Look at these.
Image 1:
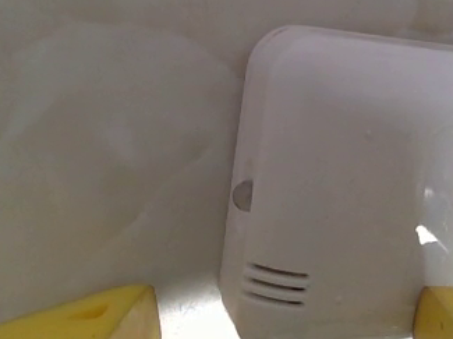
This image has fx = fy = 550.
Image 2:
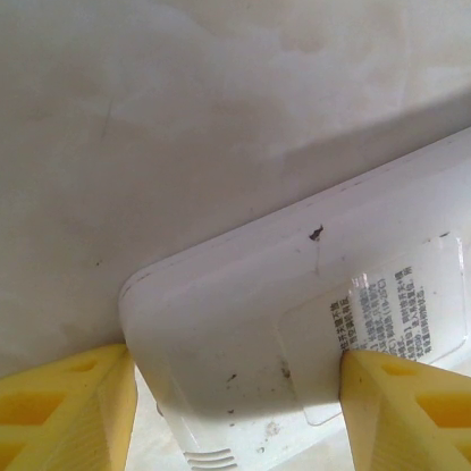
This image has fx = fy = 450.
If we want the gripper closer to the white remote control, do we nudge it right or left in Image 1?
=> right
